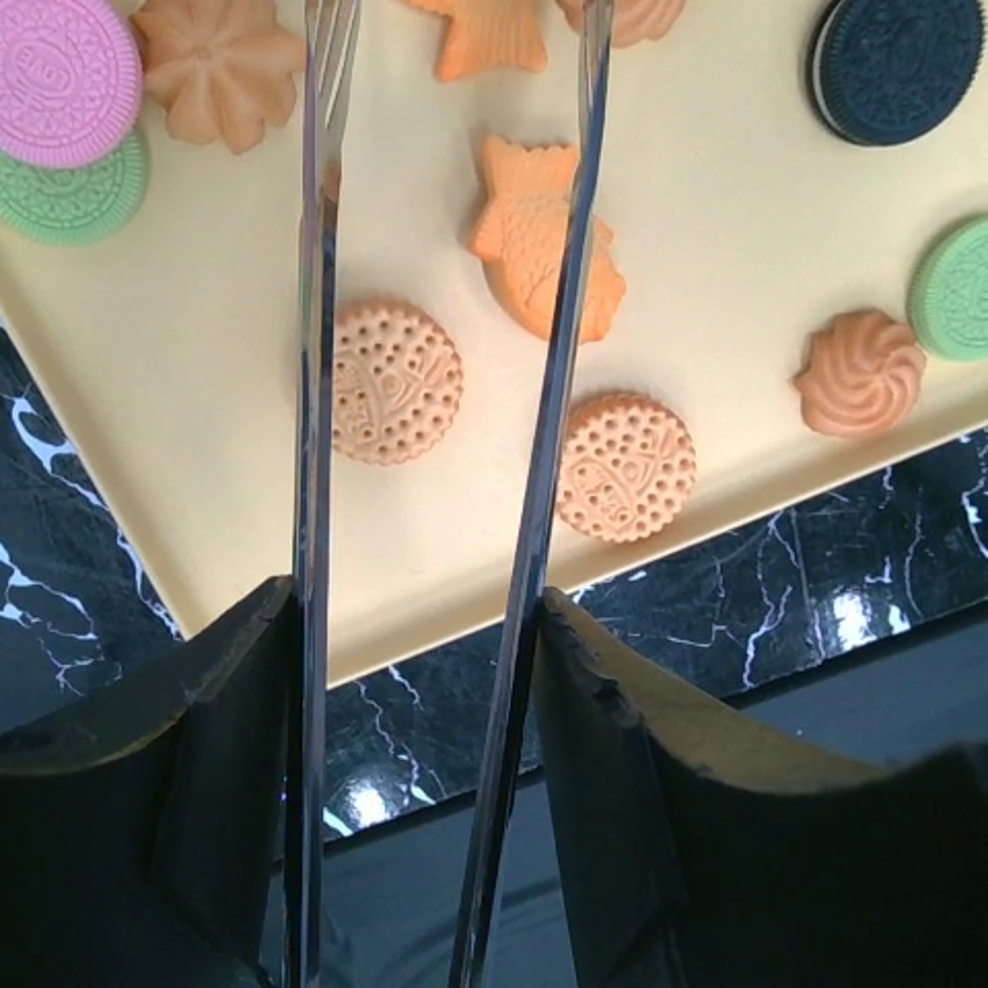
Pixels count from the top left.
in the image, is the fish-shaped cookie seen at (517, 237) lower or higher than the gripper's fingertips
higher
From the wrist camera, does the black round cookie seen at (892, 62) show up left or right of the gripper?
right
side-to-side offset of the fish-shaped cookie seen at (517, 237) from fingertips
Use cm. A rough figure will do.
right: 3 cm
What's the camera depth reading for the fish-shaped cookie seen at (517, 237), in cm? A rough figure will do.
22 cm
